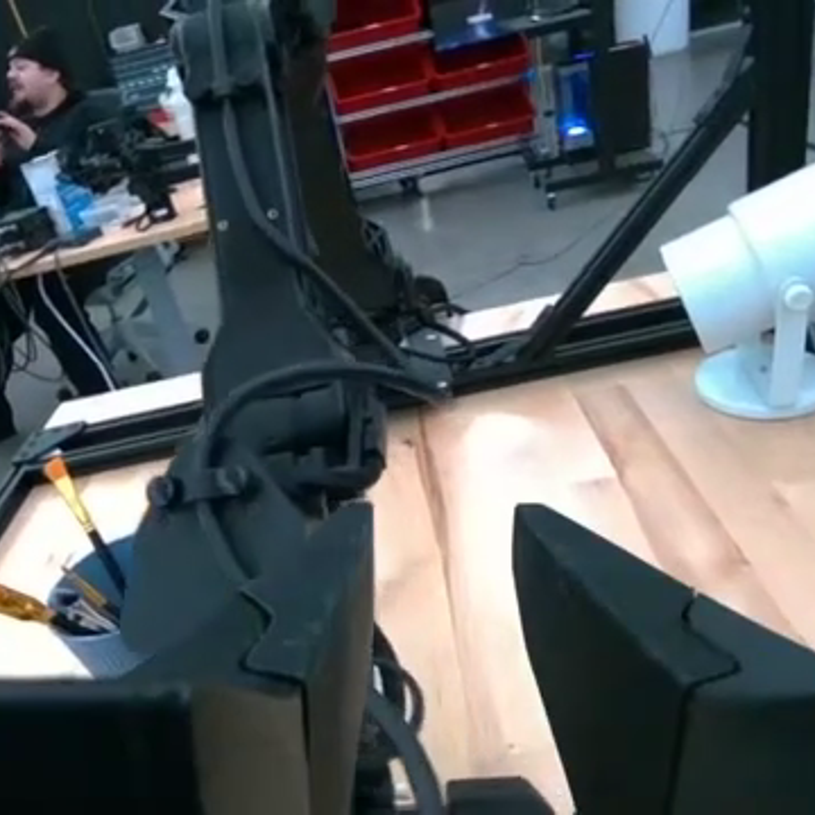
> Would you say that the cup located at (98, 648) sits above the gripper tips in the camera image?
no
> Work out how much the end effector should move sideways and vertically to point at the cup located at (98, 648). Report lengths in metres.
left by 0.150, down by 0.178
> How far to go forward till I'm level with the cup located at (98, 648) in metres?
0.203
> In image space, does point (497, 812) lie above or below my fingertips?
below
